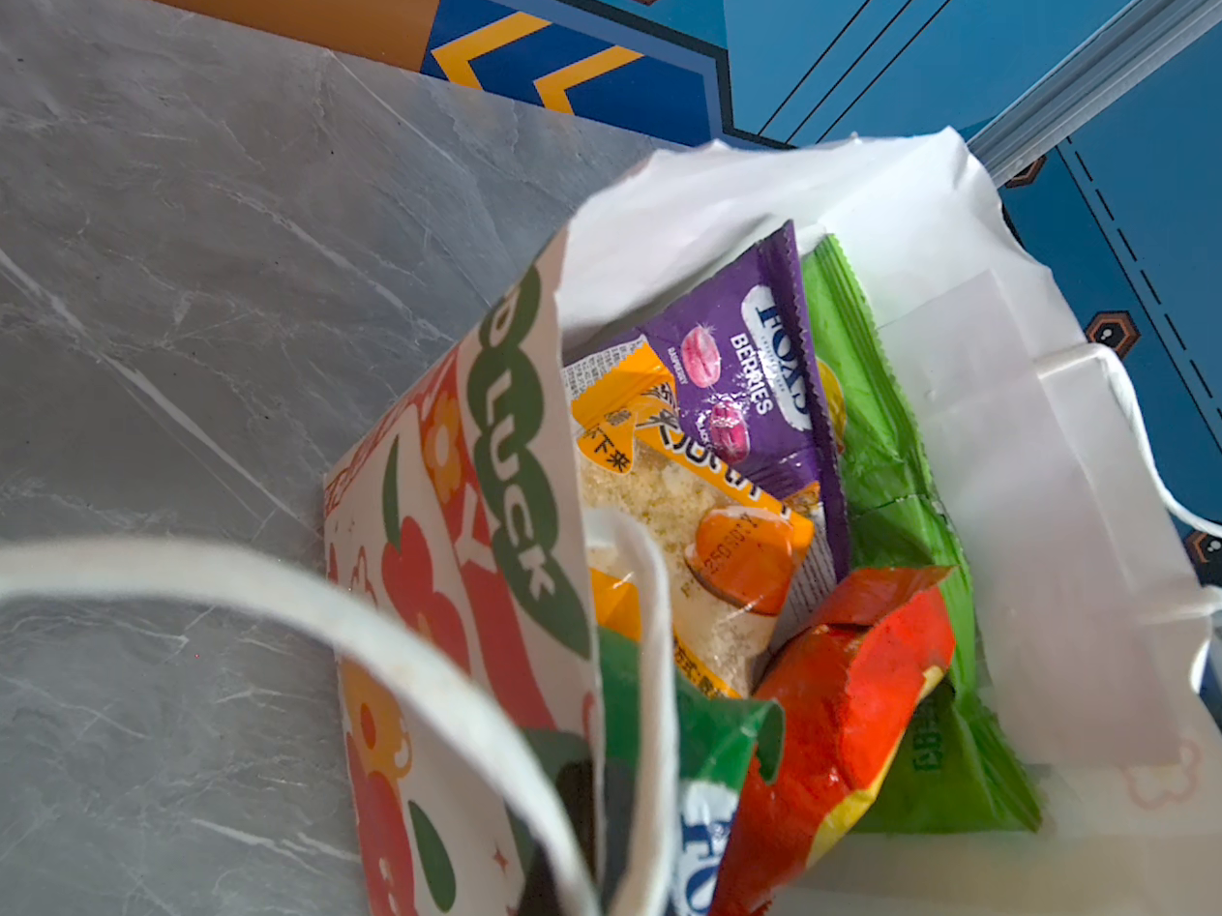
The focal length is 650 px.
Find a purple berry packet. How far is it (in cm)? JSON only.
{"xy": [731, 337], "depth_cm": 19.6}
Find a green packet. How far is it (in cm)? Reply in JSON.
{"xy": [958, 784], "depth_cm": 19.0}
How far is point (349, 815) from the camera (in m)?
0.284
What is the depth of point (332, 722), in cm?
29.5
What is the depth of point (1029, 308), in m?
0.195
